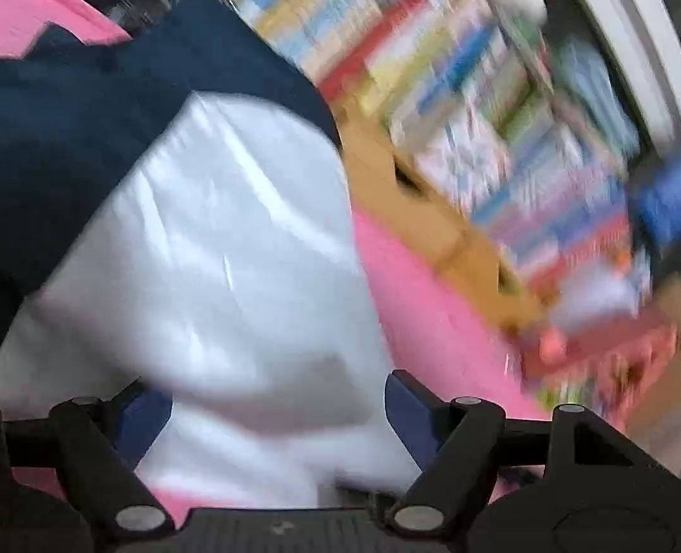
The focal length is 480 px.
Q1. Estimate the camera's range to the surface at (542,341). A rough figure will do.
A1. About 62 centimeters.

Q2. Which has the lower depth value, the surface at (298,20) or the surface at (645,355)?
A2. The surface at (298,20).

Q3. At what distance from the camera does the surface at (513,5) appear? A rough figure will do.
A3. About 49 centimeters.

Q4. Length of the straight line joining the surface at (645,355) and the surface at (648,319)? A rough figure will do.
A4. About 6 centimeters.

Q5. The surface at (648,319) and the surface at (47,526): which of them is farther from the lens?
A5. The surface at (648,319).

Q6. What depth does the camera see the surface at (361,98) at? A rough figure will do.
A6. About 52 centimeters.

Q7. From the surface at (542,341), how far is the surface at (298,20)? A rough figure will do.
A7. About 51 centimeters.

Q8. What's the straight distance from the surface at (361,98) over to the surface at (513,5)? A rough figure will do.
A8. About 23 centimeters.

